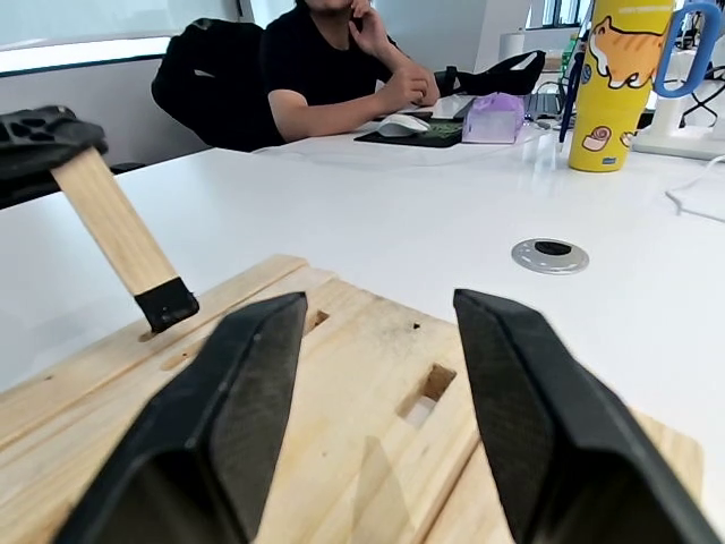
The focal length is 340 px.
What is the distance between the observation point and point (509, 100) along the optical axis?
63.0 centimetres

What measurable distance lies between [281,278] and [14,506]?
0.575ft

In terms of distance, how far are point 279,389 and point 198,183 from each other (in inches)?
22.80

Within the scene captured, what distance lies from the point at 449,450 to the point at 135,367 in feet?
0.559

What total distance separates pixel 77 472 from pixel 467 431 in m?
0.161

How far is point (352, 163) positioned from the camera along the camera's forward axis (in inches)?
23.57

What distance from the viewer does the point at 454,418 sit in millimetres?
146

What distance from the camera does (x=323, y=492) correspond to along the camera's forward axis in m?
0.126

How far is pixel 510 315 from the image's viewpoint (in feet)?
0.241

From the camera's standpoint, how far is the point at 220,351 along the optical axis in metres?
0.066

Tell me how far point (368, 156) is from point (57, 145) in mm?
514

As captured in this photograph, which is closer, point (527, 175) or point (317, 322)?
point (317, 322)

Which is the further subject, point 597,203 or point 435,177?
point 435,177

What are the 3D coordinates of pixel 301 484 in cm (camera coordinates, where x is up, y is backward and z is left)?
(-7.4, -12.9, 2.5)

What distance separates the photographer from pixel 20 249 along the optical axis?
38.9 centimetres

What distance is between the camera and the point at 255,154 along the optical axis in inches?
28.41

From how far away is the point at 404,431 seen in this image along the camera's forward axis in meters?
0.143

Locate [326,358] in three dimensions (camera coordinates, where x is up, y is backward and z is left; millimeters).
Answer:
(-37, -181, 21)

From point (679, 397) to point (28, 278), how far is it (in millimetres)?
511

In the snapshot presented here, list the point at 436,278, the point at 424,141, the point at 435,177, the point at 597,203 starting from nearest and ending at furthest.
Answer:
the point at 436,278, the point at 597,203, the point at 435,177, the point at 424,141

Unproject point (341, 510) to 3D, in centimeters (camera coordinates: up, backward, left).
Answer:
(-7.8, -12.1, 0.9)

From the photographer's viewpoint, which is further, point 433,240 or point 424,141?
point 424,141

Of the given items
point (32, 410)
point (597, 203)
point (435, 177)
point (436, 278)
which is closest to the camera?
point (32, 410)
